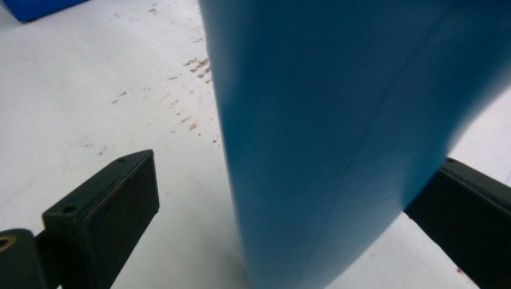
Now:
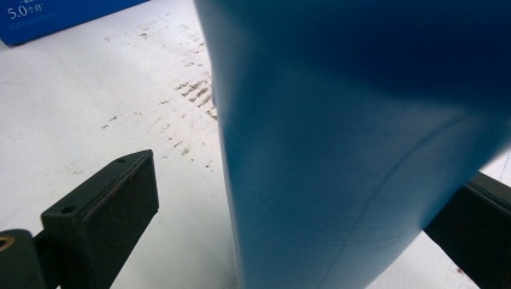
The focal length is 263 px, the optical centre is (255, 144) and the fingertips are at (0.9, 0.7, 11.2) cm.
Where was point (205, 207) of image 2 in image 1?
[212, 182]
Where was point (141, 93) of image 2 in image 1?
[150, 69]
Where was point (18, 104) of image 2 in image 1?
[32, 79]
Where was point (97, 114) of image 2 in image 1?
[107, 90]
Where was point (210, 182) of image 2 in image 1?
[217, 156]
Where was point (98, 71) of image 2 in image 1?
[107, 47]
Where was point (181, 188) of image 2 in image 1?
[189, 161]
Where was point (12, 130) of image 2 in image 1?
[26, 104]
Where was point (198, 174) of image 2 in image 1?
[205, 148]
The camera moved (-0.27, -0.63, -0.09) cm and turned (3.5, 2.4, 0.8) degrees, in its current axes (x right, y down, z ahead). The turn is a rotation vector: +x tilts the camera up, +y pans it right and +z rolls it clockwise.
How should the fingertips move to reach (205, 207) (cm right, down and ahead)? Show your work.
In image 1: (212, 182)
Lens distortion: small
Corrected for the turn = (212, 182) rotated by (-3.5, -2.4, -0.8) degrees = (201, 200)
Parallax in y = 200 - 207 = -7 px, too small to triangulate
Depth ≈ 17.4 cm
Right of the camera = (x - centre x) × depth / focal length = (205 - 255) × 17.4 / 263 = -3.3 cm
Down from the camera = (y - centre y) × depth / focal length = (207 - 144) × 17.4 / 263 = 4.2 cm
Offset = (right, down, depth) - fingertips = (-3.3, 4.2, 17.4) - (0.9, 0.7, 11.2) = (-4.2, 3.5, 6.2) cm
Is that point where the fingertips would close? no
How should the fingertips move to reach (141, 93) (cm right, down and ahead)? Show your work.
In image 1: (150, 69)
Lens distortion: small
Corrected for the turn = (150, 69) rotated by (-3.5, -2.4, -0.8) degrees = (138, 86)
Parallax in y = 86 - 93 = -7 px, too small to triangulate
Depth ≈ 24.7 cm
Right of the camera = (x - centre x) × depth / focal length = (141 - 255) × 24.7 / 263 = -10.7 cm
Down from the camera = (y - centre y) × depth / focal length = (93 - 144) × 24.7 / 263 = -4.8 cm
Offset = (right, down, depth) - fingertips = (-10.7, -4.8, 24.7) - (0.9, 0.7, 11.2) = (-11.6, -5.5, 13.5) cm
Is that point where the fingertips would close? no
